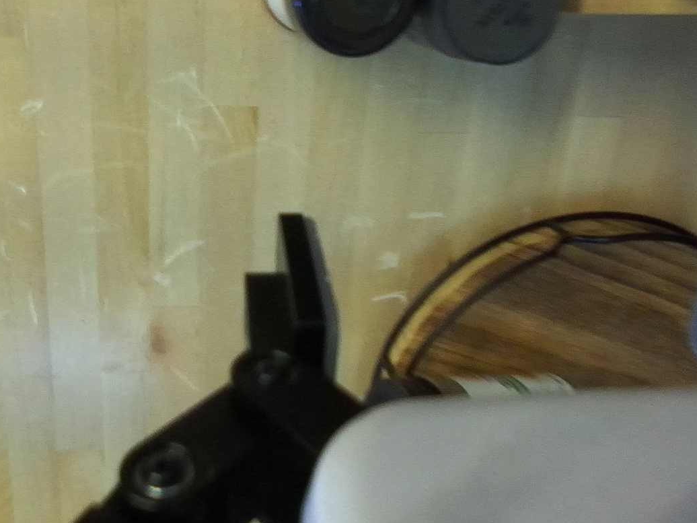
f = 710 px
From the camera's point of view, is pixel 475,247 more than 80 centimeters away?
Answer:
No.
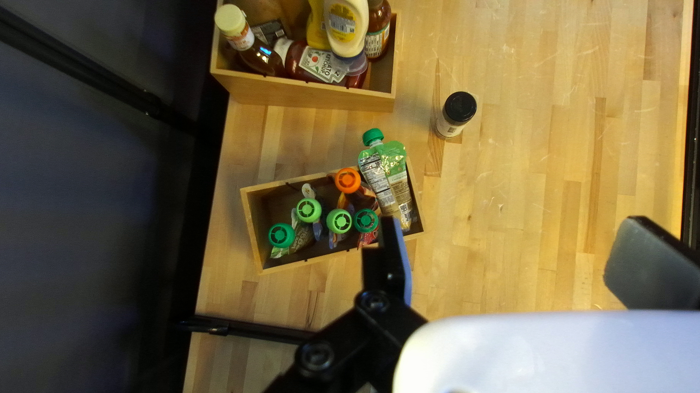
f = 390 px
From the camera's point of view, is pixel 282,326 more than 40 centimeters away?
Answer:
Yes.
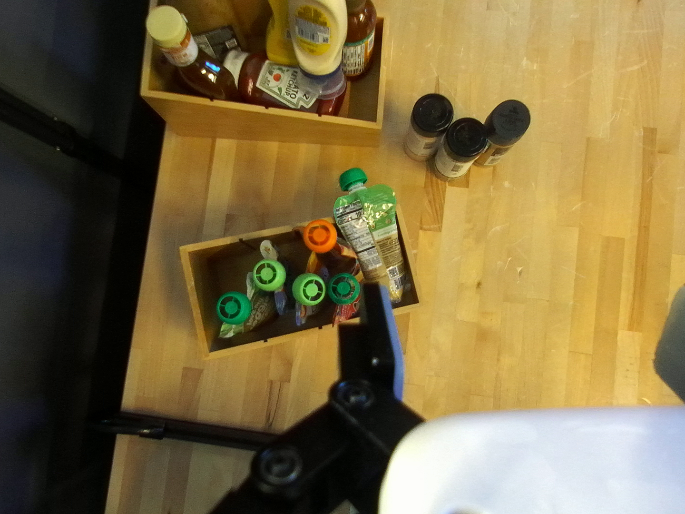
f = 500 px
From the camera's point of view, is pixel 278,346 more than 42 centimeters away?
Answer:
Yes.
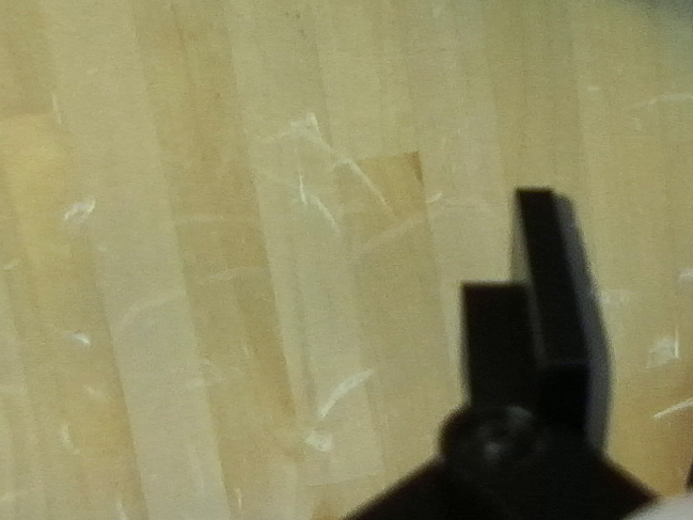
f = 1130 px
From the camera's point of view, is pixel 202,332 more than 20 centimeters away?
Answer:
Yes.
